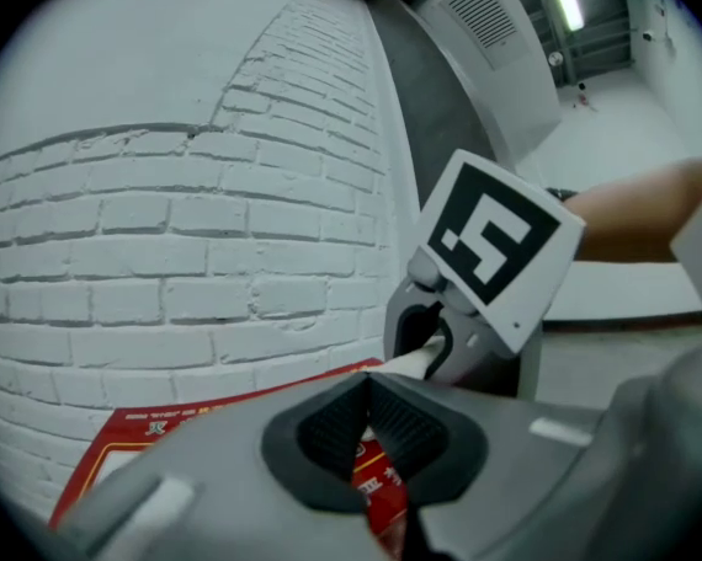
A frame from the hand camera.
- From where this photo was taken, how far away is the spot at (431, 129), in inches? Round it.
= 14
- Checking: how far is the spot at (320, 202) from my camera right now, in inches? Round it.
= 13
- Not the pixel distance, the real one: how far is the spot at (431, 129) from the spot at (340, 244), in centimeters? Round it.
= 38
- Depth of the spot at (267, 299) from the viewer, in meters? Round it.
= 0.27
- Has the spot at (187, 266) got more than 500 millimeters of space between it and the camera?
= No
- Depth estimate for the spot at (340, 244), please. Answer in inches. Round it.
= 13
